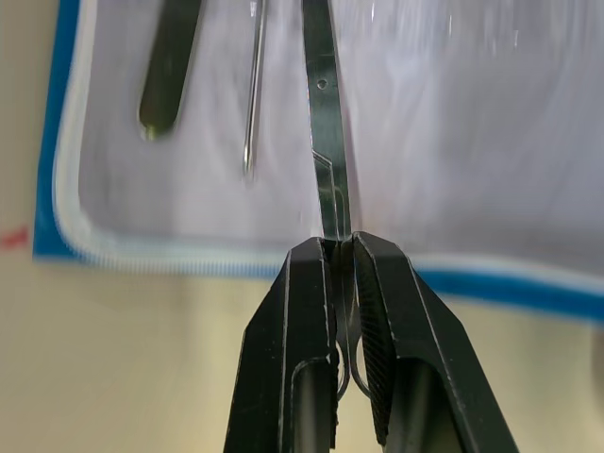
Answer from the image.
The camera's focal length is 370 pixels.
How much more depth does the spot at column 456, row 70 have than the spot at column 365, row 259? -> My estimate is 2.9 centimeters.
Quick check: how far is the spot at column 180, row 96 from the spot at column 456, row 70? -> It's about 8.5 centimeters.
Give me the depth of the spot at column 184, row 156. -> Depth: 10.9 centimeters.
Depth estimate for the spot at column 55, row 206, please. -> About 10.9 centimeters.
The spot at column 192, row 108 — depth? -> Somewhere near 10.9 centimeters.
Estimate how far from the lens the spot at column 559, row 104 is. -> The depth is 11.7 centimeters.
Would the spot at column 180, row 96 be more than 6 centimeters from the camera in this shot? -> Yes.
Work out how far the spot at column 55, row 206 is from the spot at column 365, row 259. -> Roughly 9.1 centimeters.
